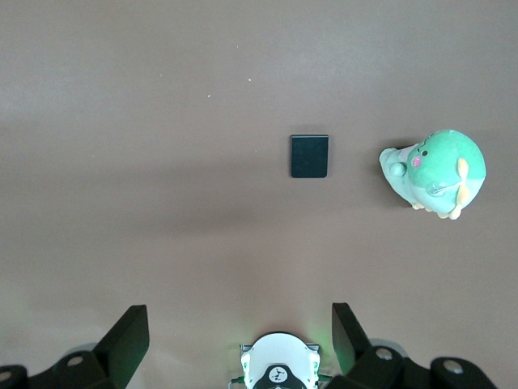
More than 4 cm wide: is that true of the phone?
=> Yes.
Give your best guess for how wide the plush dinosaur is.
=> I'd put it at 15.7 cm.
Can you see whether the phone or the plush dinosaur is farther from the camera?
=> The phone is the more distant one.
